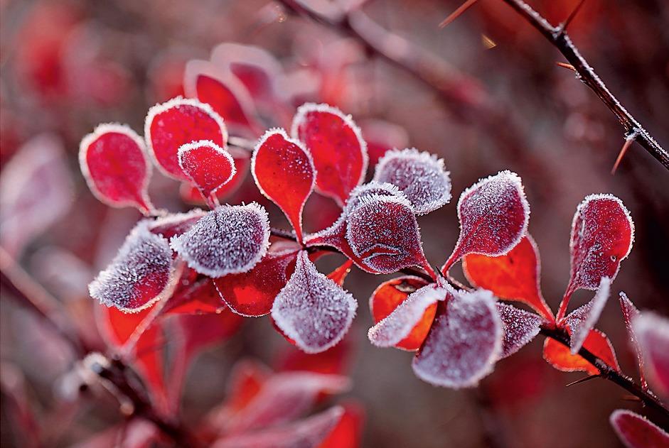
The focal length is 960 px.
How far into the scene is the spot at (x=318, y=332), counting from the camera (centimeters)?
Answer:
17.1
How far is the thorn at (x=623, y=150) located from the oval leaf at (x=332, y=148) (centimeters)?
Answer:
5.9
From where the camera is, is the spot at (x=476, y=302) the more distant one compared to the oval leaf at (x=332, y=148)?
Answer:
no
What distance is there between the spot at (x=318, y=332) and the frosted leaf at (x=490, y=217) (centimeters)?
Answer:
3.9
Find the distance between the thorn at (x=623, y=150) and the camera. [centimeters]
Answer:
19.4
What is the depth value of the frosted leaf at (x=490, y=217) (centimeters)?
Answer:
18.0
